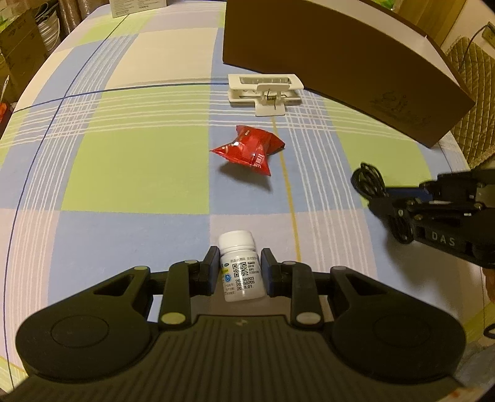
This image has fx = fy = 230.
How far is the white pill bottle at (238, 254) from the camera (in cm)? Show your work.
Physical size ≈ 4.6 cm
Edge pixels: (234, 230), (246, 300)
Size in the image = √((246 − 234)² + (300 − 230)²) = 71 px
Depth = focal length × physical size ÷ size in the image = 230 × 4.6 ÷ 71 = 14.9 cm
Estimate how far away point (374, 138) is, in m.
0.252
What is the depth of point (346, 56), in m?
0.210
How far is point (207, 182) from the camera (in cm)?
20.1
